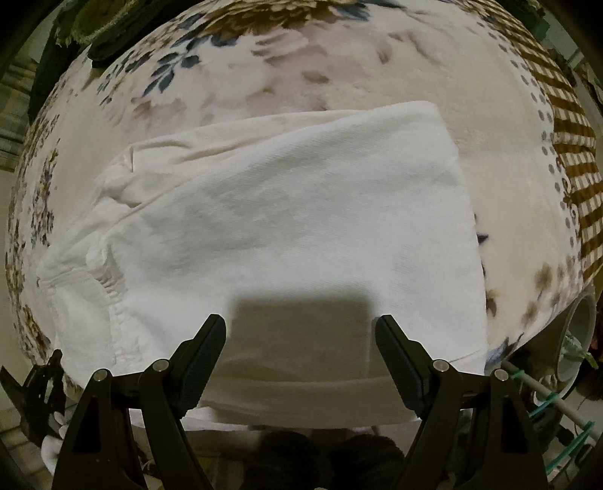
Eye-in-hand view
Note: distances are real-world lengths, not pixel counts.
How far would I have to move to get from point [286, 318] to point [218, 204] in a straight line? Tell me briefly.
~0.088 m

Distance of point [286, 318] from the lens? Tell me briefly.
Roughly 0.152 m.

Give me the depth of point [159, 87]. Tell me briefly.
Its depth is about 0.172 m.

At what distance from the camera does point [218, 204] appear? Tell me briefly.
About 0.145 m from the camera.

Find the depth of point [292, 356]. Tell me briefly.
I'd say 0.151 m.

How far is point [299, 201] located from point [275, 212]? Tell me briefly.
Approximately 0.017 m.

